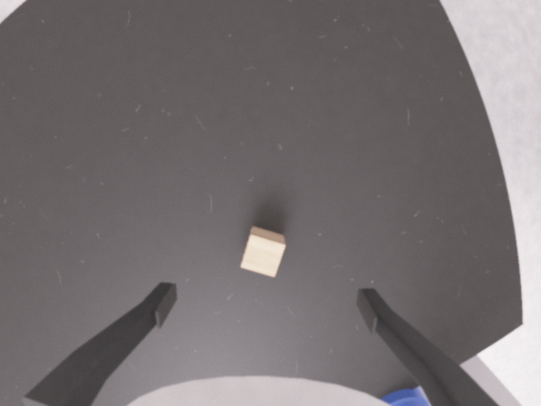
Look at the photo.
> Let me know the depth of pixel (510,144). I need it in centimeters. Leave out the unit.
115.2
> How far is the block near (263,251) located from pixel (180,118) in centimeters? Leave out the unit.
14.9
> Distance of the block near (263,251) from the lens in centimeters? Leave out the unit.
28.8
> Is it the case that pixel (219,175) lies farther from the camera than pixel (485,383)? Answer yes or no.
No.
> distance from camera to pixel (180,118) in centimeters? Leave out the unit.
29.8
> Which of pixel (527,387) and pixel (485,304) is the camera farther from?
pixel (527,387)
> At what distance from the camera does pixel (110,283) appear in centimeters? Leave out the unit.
32.8
